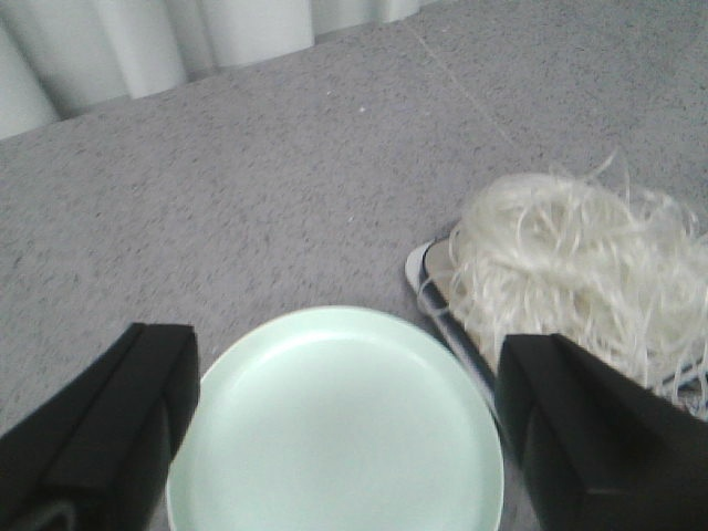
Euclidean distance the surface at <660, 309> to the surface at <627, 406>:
9.3 inches
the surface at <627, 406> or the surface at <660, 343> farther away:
the surface at <660, 343>
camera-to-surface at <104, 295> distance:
15.0 inches
